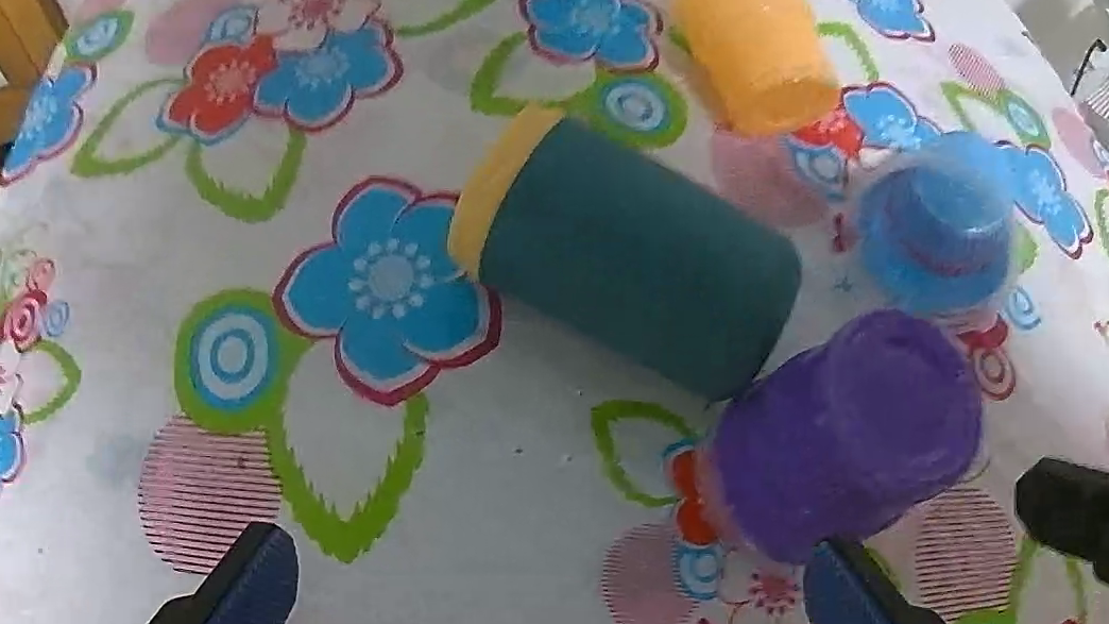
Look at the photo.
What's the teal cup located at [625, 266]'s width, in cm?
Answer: approx. 6.2 cm
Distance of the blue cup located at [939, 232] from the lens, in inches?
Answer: approx. 9.1 in
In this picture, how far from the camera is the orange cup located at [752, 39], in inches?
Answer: approx. 9.9 in
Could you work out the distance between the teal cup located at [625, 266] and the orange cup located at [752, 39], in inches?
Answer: approx. 5.4 in
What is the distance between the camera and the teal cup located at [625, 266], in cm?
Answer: approx. 19.8 cm
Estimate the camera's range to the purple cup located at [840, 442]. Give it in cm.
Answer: approx. 15.1 cm
